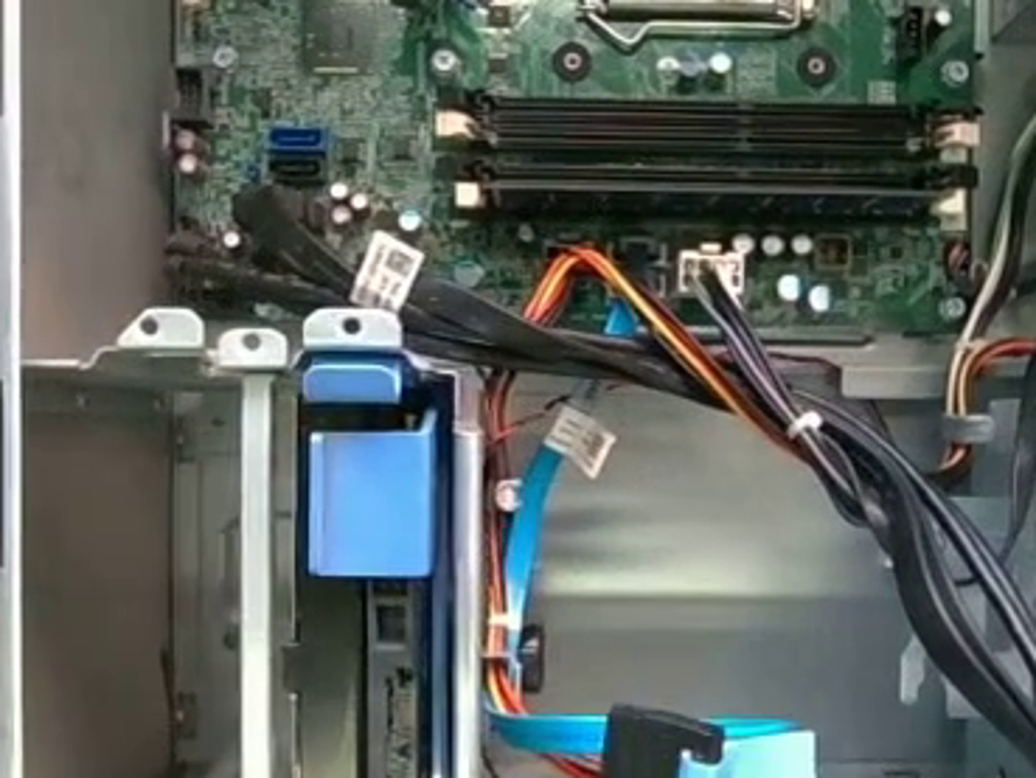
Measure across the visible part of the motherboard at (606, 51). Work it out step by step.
True span ≈ 24.4 cm
Opposite edges: (178, 51), (972, 51)
Span in the image = 972 − 178 = 794 px
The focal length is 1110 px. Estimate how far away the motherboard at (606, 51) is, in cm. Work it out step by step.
Distance = focal length × true span / span in the image = 1110 × 24.4 / 794 = 34.1 cm
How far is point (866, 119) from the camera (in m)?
0.34
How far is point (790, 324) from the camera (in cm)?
34.7
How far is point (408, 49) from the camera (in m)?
0.34
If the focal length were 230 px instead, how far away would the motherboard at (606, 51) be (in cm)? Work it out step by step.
Distance = focal length × true span / span in the image = 230 × 24.4 / 794 = 7.1 cm
